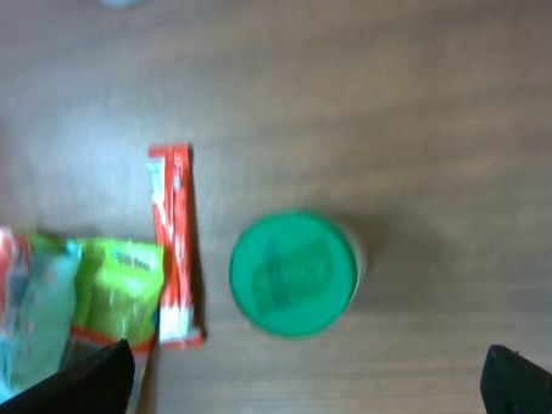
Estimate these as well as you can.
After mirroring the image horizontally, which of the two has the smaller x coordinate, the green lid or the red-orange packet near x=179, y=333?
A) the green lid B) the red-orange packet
A) the green lid
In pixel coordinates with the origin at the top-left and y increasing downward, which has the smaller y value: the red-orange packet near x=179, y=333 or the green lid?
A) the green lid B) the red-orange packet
A) the green lid
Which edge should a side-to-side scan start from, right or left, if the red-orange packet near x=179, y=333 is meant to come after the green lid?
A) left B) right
B) right
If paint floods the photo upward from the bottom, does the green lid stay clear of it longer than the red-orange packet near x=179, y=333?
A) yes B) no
A) yes
